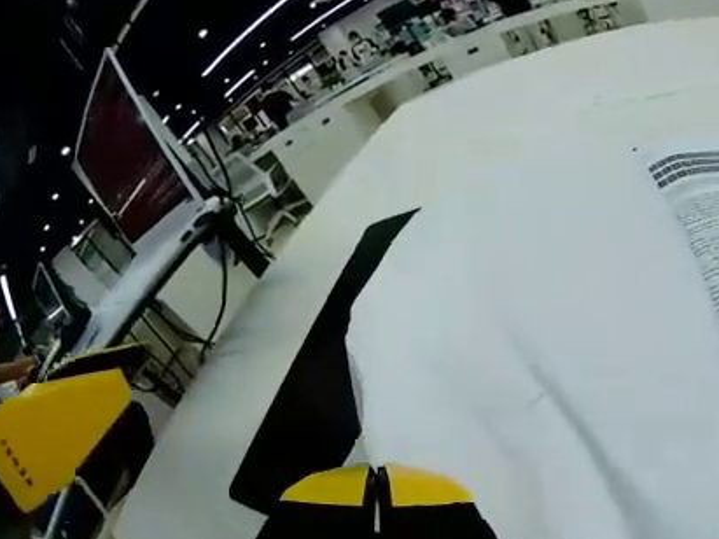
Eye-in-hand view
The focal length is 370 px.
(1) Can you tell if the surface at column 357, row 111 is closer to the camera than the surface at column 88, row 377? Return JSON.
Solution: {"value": false}
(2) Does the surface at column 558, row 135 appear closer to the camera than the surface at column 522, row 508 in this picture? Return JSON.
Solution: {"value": false}
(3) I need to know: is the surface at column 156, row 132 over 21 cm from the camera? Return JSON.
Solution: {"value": true}
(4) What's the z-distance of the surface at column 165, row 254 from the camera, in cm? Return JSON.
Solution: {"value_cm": 36.2}
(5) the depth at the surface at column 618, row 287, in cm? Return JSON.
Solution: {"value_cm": 16.2}
